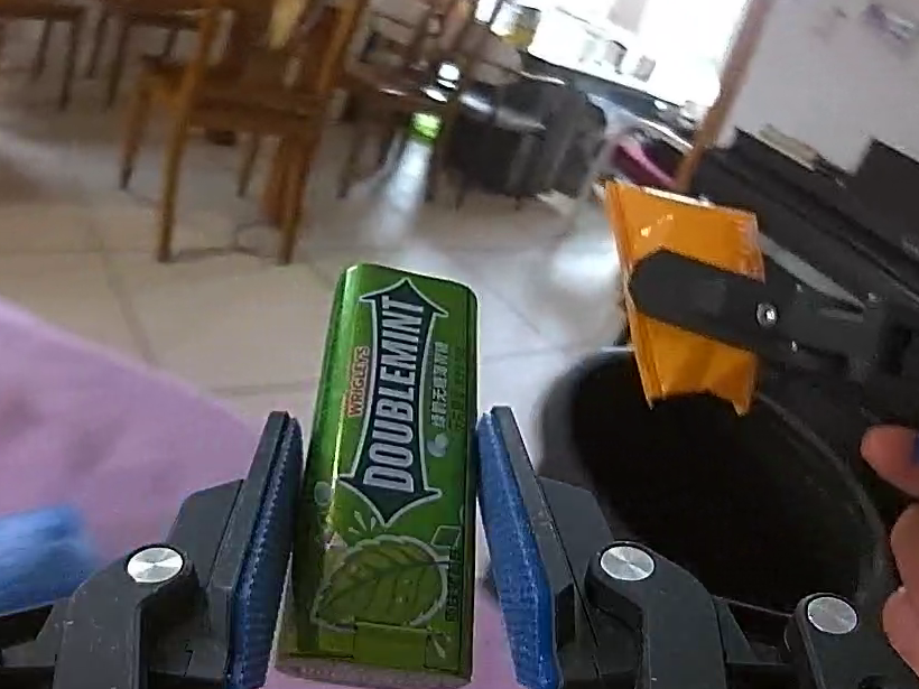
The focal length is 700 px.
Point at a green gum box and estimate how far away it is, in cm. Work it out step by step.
Position in the image: (393, 485)
Edges: (306, 468), (474, 489)
Size in pixels = √((474 − 306)² + (489 − 468)²) = 169 px
Real size ≈ 3.3 cm
Distance = focal length × real size ÷ size in pixels = 700 × 3.3 ÷ 169 = 13.7 cm
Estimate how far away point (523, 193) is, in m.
3.435
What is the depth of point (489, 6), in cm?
286.0
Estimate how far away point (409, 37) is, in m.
3.114
